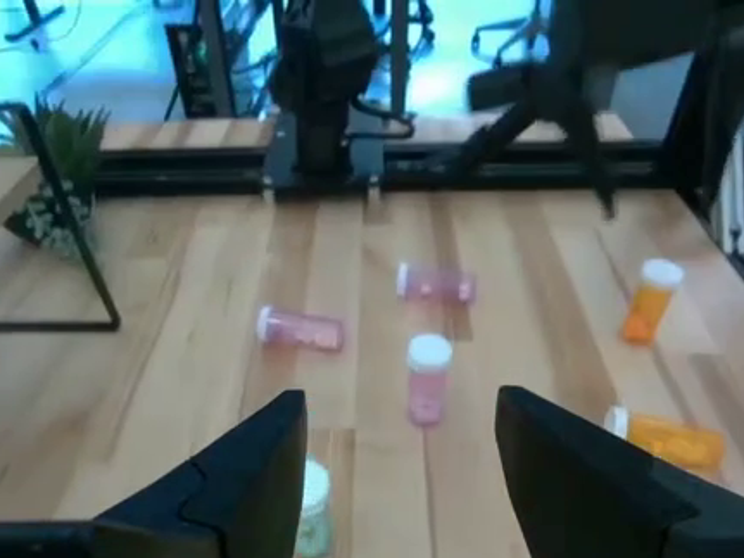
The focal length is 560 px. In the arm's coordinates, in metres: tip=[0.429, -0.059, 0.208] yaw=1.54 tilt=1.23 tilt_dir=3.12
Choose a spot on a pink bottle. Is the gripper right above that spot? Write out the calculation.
Pink bottle: pixel (292, 329)
Going straight down, the gripper lands: below the image
Gap right in the image ≈ -0.056 m
Gap up in the image ≈ 0.242 m
Image right, in the arm's axes = (cos(yaw), sin(yaw)) = (cos(1.54), sin(1.54)) = (0.031, 1.000)
Image up, in the arm's axes = (-sin(yaw), cos(yaw)) = (-1.000, 0.031)
Move = gap right × image right + gap up × image up = -0.056 × (0.031, 1.000) + 0.242 × (-1.000, 0.031) = (-0.244, -0.048) m
Target = tip + move = (0.429, -0.059) + (-0.244, -0.048) = (0.185, -0.107) m
Length of the move = √((-0.244)² + (-0.048)²) = 0.249 m
Lined up (within 0.02 m)? 0.249 ≥ 0.02, so no
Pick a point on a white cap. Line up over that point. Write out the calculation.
White cap: pixel (430, 348)
Going straight down, the gripper lands: below the image
Gap right in the image ≈ 0.035 m
Gap up in the image ≈ 0.172 m
Image right, in the arm's axes = (cos(yaw), sin(yaw)) = (cos(1.54), sin(1.54)) = (0.031, 1.000)
Image up, in the arm's axes = (-sin(yaw), cos(yaw)) = (-1.000, 0.031)
Move = gap right × image right + gap up × image up = 0.035 × (0.031, 1.000) + 0.172 × (-1.000, 0.031) = (-0.171, 0.040) m
Target = tip + move = (0.429, -0.059) + (-0.171, 0.040) = (0.258, -0.019) m
Length of the move = √((-0.171)² + 0.040²) = 0.176 m
Lined up to begin with (within 0.02 m)? 0.176 ≥ 0.02, so no
